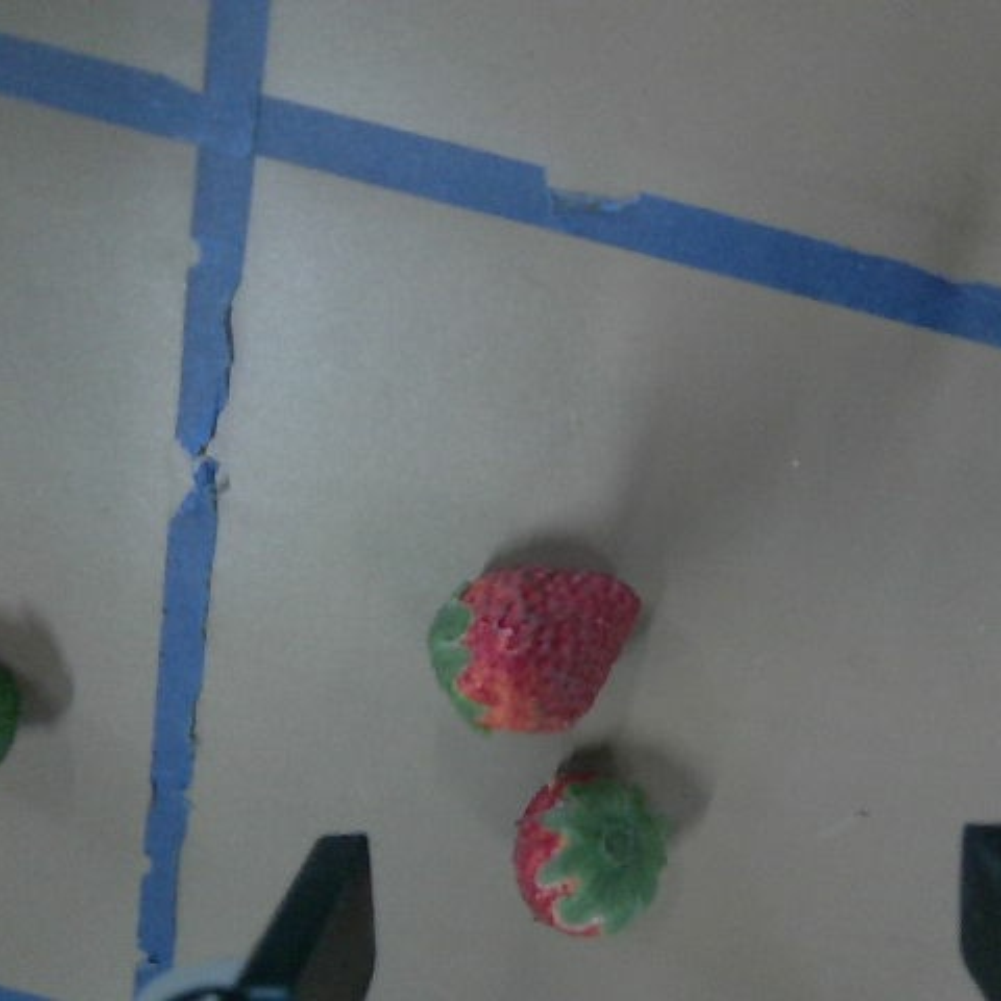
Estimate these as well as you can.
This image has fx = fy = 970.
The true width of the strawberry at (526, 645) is 35 millimeters.
